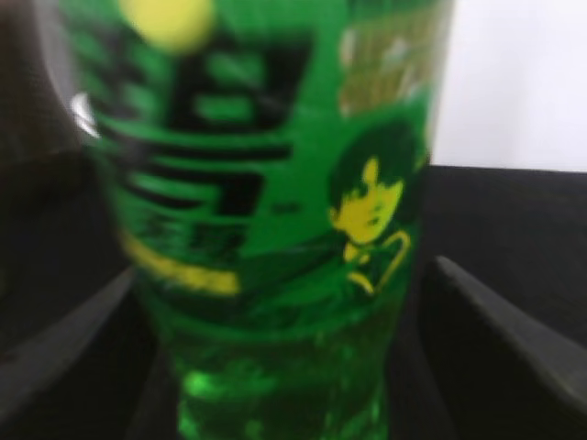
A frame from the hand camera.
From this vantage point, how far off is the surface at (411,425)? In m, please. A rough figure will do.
The depth is 0.14 metres.
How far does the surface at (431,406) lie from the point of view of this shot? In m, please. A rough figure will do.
Roughly 0.14 metres.
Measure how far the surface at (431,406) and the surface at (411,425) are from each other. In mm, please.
About 10 millimetres.
